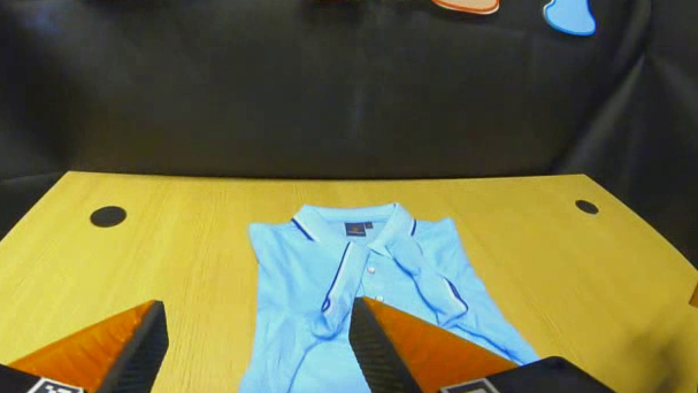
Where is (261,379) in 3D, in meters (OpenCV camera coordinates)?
(-0.059, 0.170, 0.257)

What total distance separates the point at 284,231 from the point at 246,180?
0.542 feet

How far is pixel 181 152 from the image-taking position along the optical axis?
51.3 cm

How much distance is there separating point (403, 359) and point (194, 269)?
1.063ft

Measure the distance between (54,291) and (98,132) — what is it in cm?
30.1

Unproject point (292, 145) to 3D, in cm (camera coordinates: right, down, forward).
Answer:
(-8.4, -8.7, 54.5)

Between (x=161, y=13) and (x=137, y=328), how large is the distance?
1.455 ft

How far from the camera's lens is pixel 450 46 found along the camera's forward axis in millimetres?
490

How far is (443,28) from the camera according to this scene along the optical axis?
18.46 inches

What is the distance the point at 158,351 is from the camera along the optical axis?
0.386 feet

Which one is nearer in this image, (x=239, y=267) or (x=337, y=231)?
(x=239, y=267)

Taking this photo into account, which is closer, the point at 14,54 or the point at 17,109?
the point at 14,54

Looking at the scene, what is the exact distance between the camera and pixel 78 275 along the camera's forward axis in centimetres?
31.6

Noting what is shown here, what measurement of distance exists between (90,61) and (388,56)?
16.72 inches

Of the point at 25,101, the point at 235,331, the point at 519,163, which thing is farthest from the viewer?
the point at 519,163

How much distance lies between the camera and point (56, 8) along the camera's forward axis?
0.314 metres

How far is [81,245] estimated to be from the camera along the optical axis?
0.357m

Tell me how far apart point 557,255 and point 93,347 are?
1.735ft

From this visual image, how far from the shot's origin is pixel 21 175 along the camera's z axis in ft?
1.478

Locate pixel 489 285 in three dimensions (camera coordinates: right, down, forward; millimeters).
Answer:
(169, 120, 403)

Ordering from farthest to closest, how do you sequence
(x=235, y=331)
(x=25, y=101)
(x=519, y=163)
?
(x=519, y=163), (x=25, y=101), (x=235, y=331)

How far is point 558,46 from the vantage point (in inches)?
20.83
